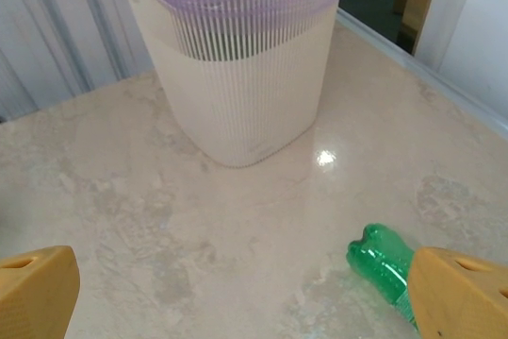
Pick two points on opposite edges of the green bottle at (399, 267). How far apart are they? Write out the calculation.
Real size ≈ 5.5 cm
Edge pixels: (378, 290), (414, 251)
Size in the image = √((414 − 378)² + (290 − 251)²) = 53 px
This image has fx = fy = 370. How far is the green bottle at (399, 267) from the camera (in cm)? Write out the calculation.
Distance from the camera = focal length × real size ÷ size in the image = 370 × 5.5 ÷ 53 = 38.4 cm
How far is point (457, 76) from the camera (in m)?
0.699
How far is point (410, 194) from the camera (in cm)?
49.0
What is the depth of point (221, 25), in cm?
34.8
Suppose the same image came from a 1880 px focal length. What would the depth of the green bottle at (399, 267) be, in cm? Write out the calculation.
Distance from the camera = focal length × real size ÷ size in the image = 1880 × 5.5 ÷ 53 = 195.1 cm
